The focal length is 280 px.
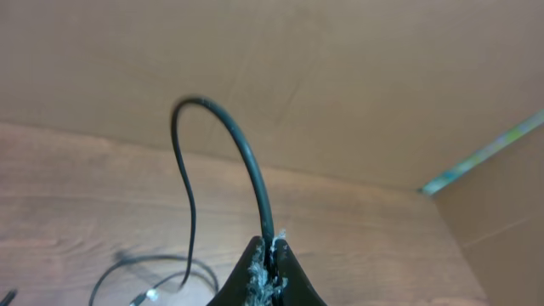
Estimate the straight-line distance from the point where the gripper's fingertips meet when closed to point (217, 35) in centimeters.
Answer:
49.8

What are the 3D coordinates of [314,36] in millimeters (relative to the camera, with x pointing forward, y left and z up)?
(537, -82, 229)

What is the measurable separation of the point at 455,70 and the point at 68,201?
887mm

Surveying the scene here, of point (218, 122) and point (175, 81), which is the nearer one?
point (175, 81)

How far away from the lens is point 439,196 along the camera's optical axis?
3.478 ft

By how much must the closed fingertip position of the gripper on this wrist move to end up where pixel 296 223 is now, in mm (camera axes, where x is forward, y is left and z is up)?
(635, -63, -150)

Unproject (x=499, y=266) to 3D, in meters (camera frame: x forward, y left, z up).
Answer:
(0.842, -0.698, -0.348)

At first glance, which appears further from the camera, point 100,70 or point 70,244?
point 100,70

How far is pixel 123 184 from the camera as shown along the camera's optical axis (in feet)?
1.97

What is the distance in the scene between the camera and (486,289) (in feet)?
2.82

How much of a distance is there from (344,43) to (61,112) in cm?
61.8

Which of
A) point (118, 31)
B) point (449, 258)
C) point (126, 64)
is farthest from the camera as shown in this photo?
point (449, 258)

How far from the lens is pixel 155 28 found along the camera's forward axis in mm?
488

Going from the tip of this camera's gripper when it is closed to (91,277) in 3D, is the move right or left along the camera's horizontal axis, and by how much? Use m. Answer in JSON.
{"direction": "left", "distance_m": 0.313}

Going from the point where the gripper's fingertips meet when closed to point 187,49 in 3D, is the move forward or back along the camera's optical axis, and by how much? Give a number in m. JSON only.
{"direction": "forward", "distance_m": 0.430}

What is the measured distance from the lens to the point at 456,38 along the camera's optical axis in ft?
1.91

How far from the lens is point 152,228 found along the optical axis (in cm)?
56.9

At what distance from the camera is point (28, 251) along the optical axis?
0.46 metres

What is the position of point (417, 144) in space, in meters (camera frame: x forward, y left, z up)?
(0.846, -0.446, 0.029)

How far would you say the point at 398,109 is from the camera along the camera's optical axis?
28.32 inches

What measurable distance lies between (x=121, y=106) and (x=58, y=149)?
6.39 inches

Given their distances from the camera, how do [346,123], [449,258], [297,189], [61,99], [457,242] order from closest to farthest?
[61,99]
[346,123]
[297,189]
[449,258]
[457,242]

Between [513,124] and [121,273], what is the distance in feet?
3.64

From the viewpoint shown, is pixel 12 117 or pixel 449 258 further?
pixel 449 258

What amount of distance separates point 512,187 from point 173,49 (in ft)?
3.40

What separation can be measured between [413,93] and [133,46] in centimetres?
63.8

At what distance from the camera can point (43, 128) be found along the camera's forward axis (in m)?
0.61
